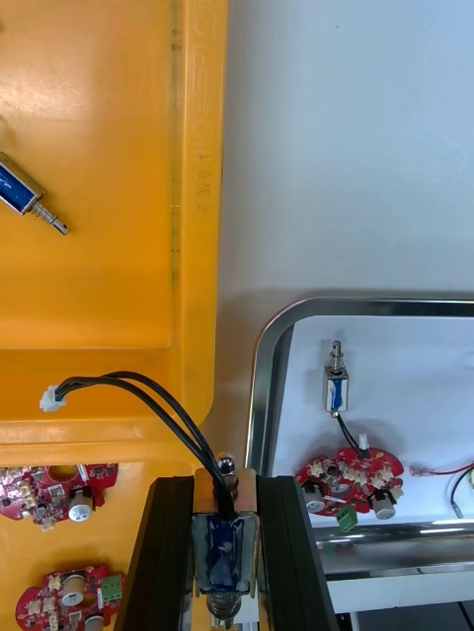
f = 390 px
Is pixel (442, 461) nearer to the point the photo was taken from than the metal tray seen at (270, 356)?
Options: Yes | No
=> No
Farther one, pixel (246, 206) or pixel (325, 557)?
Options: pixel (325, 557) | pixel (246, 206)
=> pixel (325, 557)
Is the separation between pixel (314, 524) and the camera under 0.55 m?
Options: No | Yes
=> Yes
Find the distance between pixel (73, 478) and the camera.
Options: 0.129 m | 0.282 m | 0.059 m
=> 0.282 m
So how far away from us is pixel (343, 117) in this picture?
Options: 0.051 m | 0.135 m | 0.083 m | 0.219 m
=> 0.219 m
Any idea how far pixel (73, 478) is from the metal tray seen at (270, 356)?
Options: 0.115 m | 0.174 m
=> 0.174 m
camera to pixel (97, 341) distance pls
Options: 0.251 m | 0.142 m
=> 0.251 m
